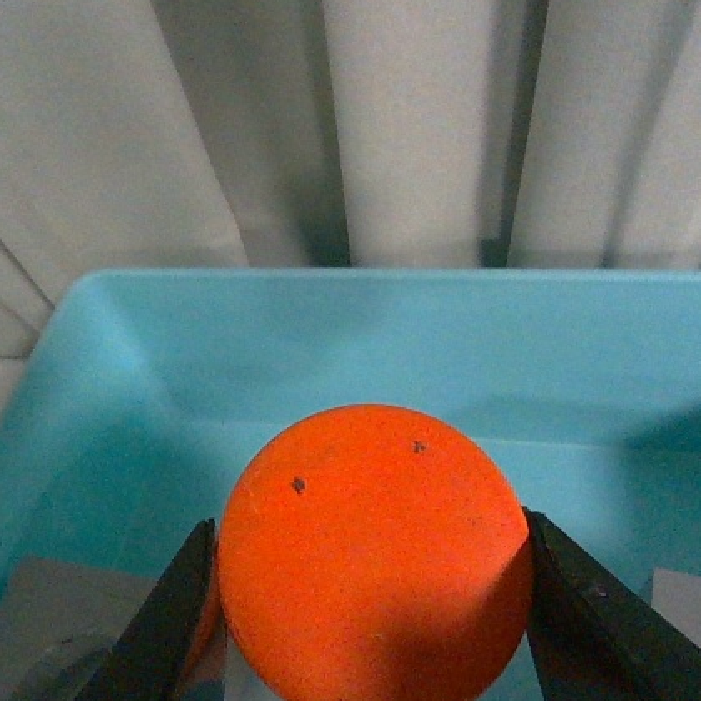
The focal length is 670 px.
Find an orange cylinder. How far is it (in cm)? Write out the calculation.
Location: (373, 564)
Edges: (219, 535), (531, 602)
Span in the image = √((531 - 219)² + (602 - 535)²) = 319 px
Real span ≈ 4.3 cm
Depth = focal length × real span / span in the image = 670 × 4.3 / 319 = 9.0 cm
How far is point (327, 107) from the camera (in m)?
0.230
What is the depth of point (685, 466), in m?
0.285
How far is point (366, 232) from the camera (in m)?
0.251
